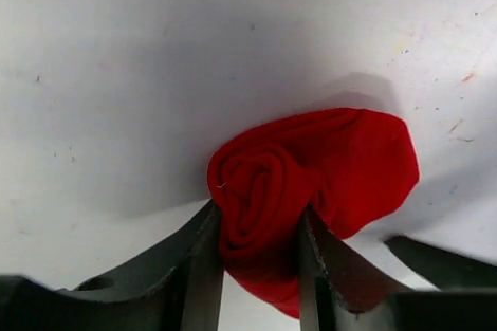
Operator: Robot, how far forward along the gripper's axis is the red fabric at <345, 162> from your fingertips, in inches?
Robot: Around 0.7in forward.
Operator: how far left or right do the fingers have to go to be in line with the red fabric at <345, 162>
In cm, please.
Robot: 3.1cm to the right, approximately.
